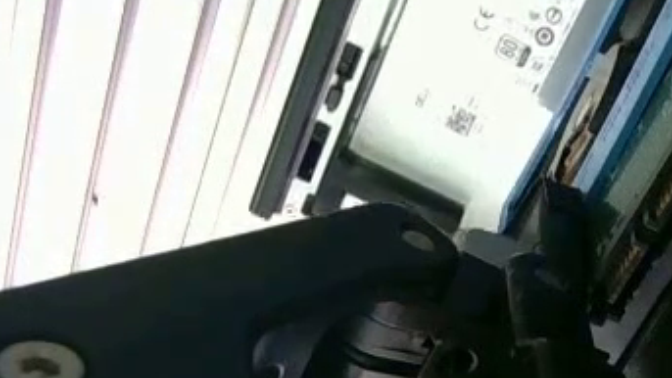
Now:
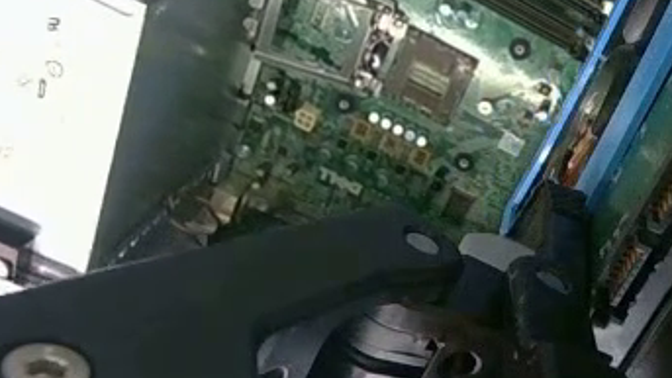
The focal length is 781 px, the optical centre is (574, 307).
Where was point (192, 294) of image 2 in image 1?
on the gripper
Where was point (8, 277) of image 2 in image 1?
hidden
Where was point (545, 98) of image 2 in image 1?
out of view
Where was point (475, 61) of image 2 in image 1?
out of view
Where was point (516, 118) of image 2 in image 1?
out of view
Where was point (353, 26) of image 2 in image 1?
out of view
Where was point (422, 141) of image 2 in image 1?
out of view
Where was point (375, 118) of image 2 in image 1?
out of view
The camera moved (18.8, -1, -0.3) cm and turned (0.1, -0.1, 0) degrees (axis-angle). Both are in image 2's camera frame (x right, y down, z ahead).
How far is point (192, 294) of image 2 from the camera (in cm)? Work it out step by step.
Same point in image 1: it moves with the camera, so can't triangulate
Estimated depth: about 8.1 cm
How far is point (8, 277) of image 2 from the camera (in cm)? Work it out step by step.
Same point in image 1: hidden, so can't triangulate
Estimated depth: about 32.9 cm
